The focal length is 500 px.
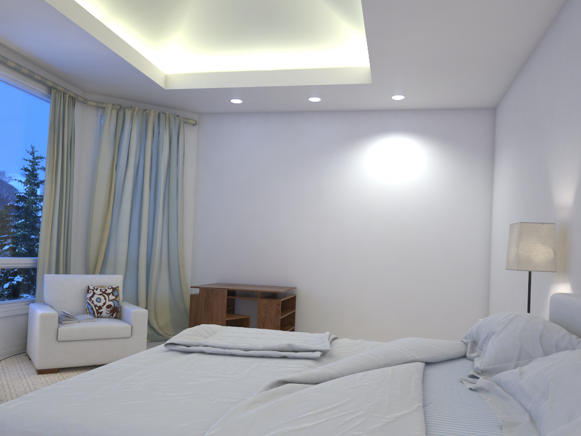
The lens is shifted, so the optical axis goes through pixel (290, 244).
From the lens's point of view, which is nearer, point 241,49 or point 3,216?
point 3,216

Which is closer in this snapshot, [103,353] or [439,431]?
[439,431]

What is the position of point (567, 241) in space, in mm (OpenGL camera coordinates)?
(1530, 19, -2774)

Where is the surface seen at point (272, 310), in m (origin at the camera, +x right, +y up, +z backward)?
(-0.17, -0.61, -4.68)

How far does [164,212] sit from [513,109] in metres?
3.54

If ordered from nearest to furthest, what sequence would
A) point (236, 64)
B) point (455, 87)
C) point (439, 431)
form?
1. point (439, 431)
2. point (455, 87)
3. point (236, 64)

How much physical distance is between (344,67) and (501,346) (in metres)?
3.38

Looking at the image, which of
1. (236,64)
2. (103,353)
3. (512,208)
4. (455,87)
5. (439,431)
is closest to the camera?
(439,431)

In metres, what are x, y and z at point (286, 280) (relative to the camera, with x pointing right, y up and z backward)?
(-0.04, -0.38, -5.44)

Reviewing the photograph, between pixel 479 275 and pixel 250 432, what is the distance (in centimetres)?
433

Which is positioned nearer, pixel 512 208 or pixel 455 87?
pixel 512 208

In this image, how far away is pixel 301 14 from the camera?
4.29 meters

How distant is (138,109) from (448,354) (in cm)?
425

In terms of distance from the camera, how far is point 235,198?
558 centimetres

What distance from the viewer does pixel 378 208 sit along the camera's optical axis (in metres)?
5.26

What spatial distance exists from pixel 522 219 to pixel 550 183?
70cm

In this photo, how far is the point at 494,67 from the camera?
399cm

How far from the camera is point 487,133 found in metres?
5.06

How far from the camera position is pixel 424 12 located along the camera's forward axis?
316cm

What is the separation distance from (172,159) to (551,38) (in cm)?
370

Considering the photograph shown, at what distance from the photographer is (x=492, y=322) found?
7.60 ft

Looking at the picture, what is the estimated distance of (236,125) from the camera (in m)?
5.61

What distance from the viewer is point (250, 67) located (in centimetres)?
483
